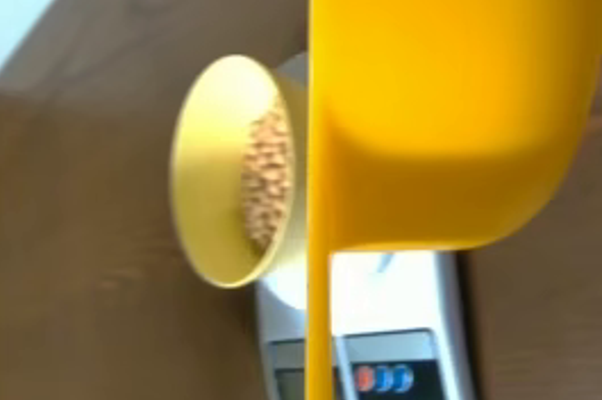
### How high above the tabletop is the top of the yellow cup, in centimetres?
8.1 centimetres.

